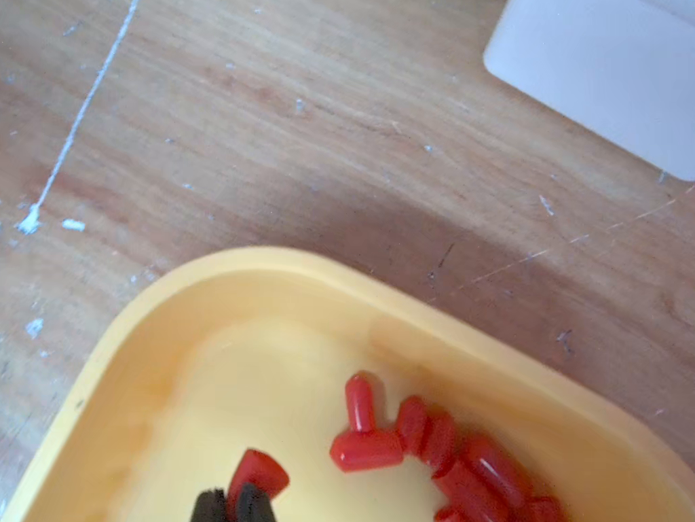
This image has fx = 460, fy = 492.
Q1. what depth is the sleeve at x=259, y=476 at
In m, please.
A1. 0.087 meters

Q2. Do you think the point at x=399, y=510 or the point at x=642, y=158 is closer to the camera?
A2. The point at x=399, y=510

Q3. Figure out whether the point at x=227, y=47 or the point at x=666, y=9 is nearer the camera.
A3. The point at x=666, y=9

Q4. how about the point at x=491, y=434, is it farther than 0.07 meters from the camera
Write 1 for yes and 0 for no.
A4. 1

